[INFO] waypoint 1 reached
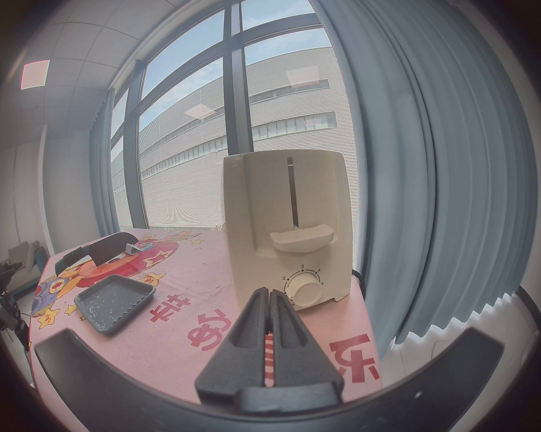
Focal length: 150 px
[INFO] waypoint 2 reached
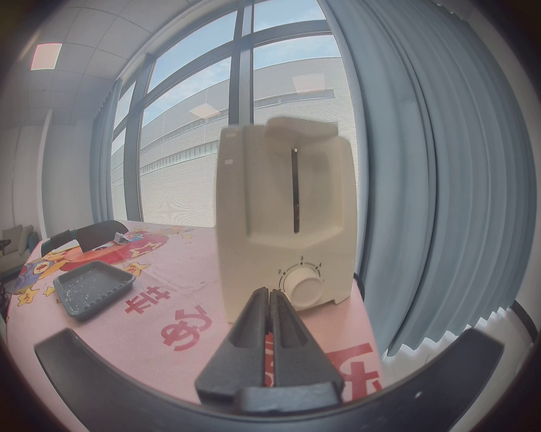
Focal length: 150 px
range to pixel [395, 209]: 36.5 cm
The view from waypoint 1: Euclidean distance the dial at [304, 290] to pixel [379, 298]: 58.2 cm
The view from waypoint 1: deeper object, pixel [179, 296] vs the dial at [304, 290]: pixel [179, 296]
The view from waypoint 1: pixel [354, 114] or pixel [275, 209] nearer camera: pixel [275, 209]
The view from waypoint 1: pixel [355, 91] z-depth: 36.9 cm
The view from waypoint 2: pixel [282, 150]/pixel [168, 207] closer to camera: pixel [282, 150]
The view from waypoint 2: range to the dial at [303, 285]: 9.7 cm
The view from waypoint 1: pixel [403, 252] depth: 37.6 cm
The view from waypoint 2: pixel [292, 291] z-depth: 9.6 cm
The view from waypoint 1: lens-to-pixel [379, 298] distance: 44.4 cm
